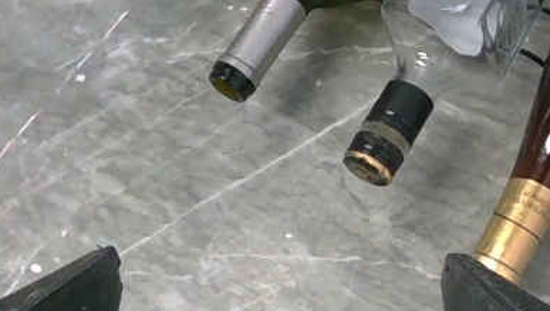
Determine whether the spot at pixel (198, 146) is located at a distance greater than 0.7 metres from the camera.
No.
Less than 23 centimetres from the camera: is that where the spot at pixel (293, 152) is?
No.
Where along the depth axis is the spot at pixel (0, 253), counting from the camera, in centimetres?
42.3 centimetres.
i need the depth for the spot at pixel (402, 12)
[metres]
0.346 metres.
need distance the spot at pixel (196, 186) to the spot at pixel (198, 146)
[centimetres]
2.9 centimetres.
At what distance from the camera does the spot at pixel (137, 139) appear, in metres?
0.435 metres.
